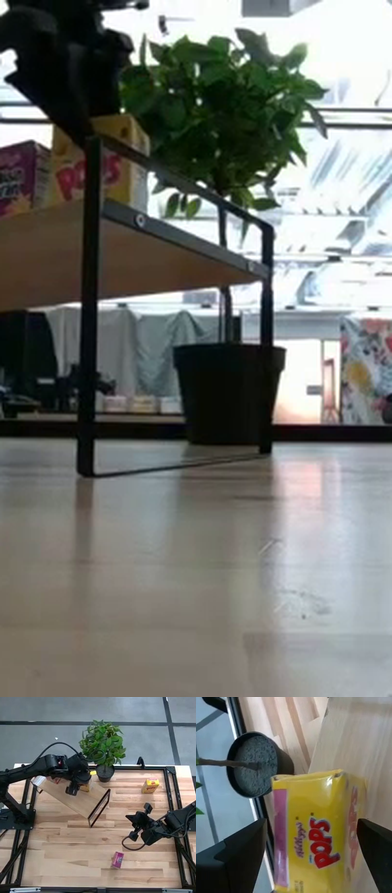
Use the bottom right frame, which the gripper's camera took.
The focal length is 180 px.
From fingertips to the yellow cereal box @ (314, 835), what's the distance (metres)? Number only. 0.024
